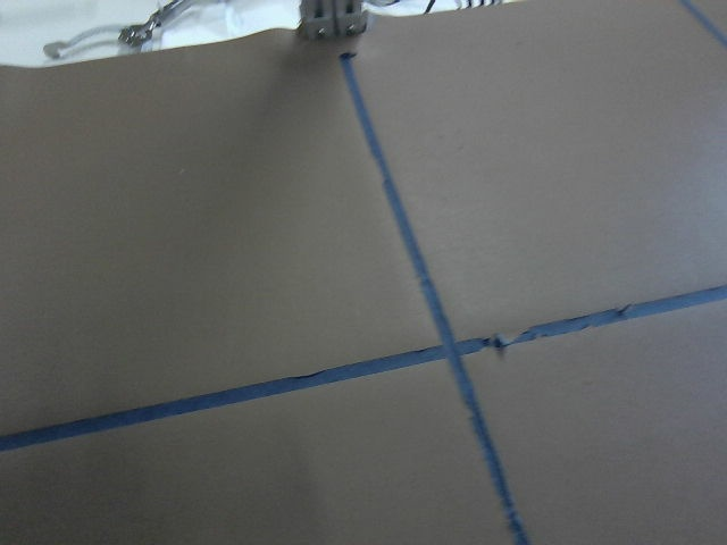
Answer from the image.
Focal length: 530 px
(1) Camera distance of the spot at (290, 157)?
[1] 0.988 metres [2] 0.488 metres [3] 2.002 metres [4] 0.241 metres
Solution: 2
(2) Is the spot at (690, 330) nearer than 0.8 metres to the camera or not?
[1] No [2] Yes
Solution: 2
